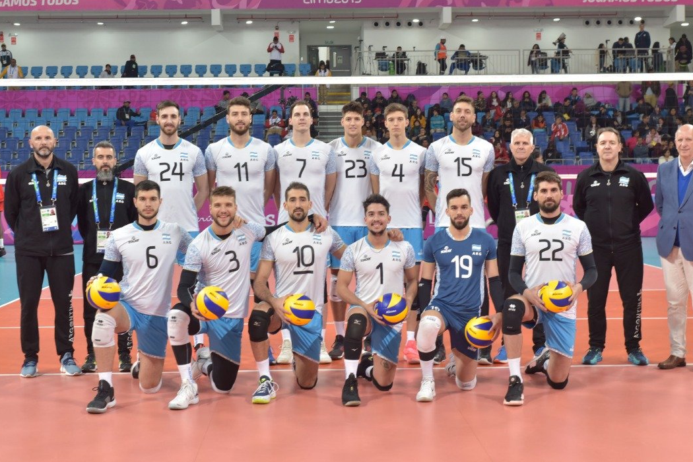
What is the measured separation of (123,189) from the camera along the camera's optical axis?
7011 mm

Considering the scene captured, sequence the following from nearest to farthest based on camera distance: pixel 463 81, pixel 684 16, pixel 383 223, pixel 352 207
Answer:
pixel 383 223
pixel 352 207
pixel 463 81
pixel 684 16

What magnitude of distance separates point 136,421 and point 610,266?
4308mm

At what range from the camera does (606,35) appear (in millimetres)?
29615

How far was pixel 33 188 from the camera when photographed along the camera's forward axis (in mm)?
6911

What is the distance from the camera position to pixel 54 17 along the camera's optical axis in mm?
28255

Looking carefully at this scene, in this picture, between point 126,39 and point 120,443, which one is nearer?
point 120,443

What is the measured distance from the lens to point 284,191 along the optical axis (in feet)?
24.0

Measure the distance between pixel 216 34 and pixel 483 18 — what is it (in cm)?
981

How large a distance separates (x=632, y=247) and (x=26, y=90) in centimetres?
1867

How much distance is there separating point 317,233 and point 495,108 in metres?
15.6

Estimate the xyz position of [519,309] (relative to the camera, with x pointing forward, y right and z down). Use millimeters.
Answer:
(6023, 1310, 591)

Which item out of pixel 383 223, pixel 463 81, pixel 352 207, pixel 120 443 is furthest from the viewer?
pixel 463 81

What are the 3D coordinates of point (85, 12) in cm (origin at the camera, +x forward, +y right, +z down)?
(2722, -900, -755)

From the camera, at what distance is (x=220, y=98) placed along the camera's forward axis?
20.8 meters

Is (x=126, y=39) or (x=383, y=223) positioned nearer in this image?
(x=383, y=223)

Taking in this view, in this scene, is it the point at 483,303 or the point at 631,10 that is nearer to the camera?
the point at 483,303

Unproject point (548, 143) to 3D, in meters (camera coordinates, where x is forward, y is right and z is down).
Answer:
(20.25, 5.14, -2.23)

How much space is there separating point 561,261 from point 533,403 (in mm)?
1160

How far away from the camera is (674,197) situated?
277 inches

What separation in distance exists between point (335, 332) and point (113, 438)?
12.6 feet

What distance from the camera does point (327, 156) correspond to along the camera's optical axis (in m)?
7.33

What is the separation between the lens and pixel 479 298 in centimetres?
633
